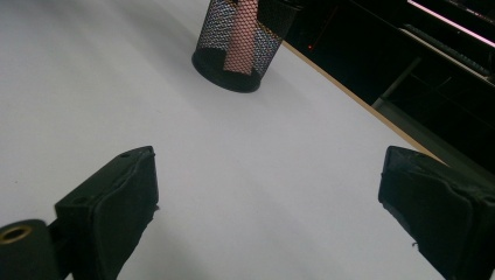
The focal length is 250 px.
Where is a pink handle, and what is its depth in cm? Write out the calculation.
Pixel: (241, 35)
Edges: (230, 33), (254, 37)
Size in pixels = √((254 - 230)² + (37 - 33)²) = 24 px
Actual size ≈ 2.3 cm
Distance = focal length × actual size / size in pixels = 250 × 2.3 / 24 = 24.0 cm
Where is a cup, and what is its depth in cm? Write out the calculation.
Pixel: (234, 49)
Edges: (205, 14), (276, 52)
Size in pixels = √((276 - 205)² + (52 - 14)²) = 81 px
Actual size ≈ 7.9 cm
Distance = focal length × actual size / size in pixels = 250 × 7.9 / 81 = 24.4 cm
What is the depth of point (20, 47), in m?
0.185
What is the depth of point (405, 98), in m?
1.521
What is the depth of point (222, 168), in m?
0.183
